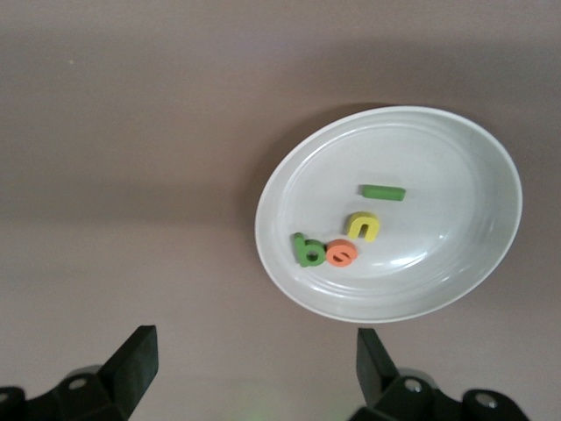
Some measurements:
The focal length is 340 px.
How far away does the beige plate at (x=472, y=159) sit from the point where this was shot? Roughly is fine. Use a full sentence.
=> The beige plate at (x=472, y=159) has a depth from the camera of 24 cm.
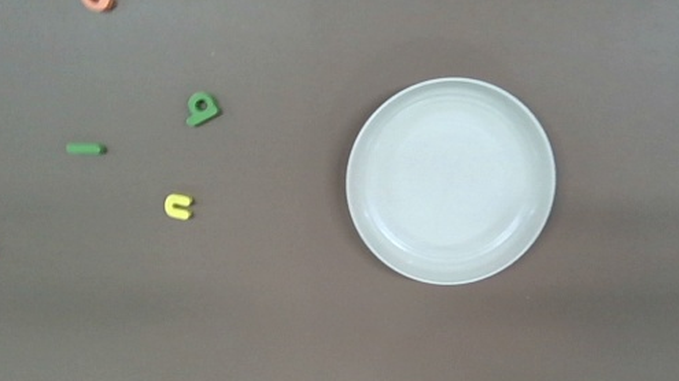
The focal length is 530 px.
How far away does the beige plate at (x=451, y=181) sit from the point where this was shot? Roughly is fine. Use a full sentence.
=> The beige plate at (x=451, y=181) has a depth from the camera of 52 cm.
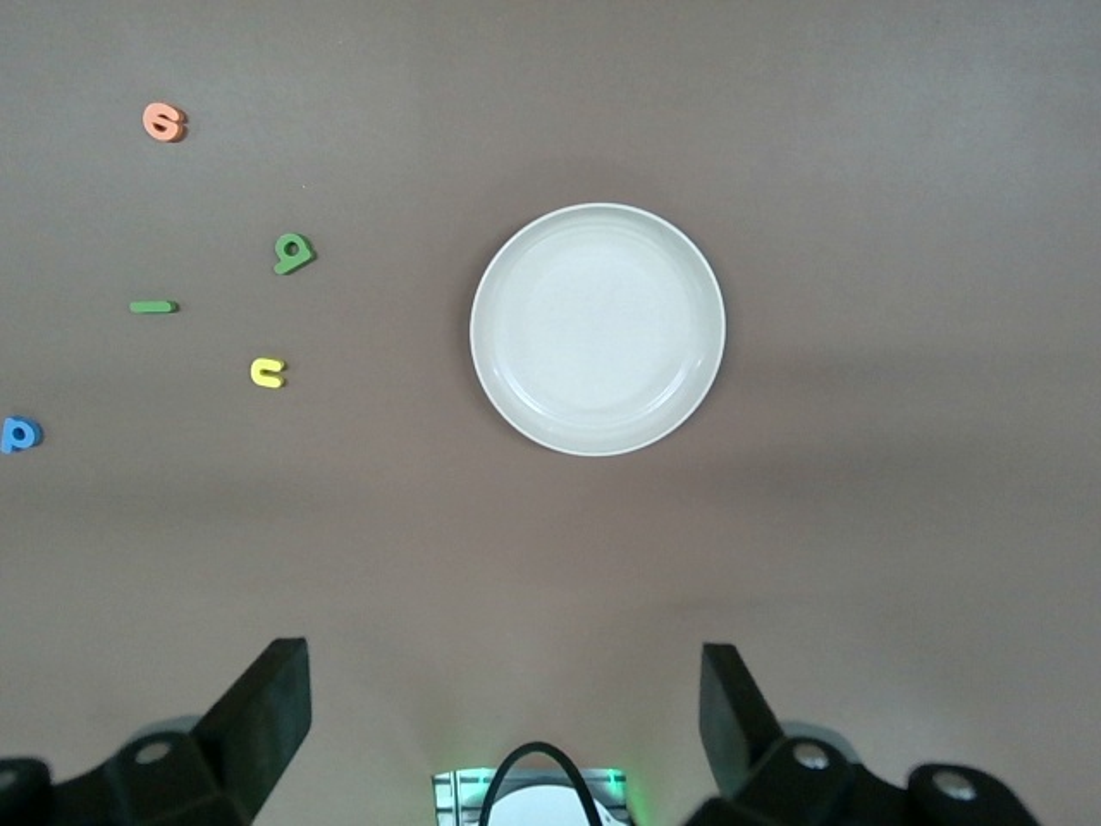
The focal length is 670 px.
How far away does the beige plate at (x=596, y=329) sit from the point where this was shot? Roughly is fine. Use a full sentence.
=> The beige plate at (x=596, y=329) has a depth from the camera of 53 cm.
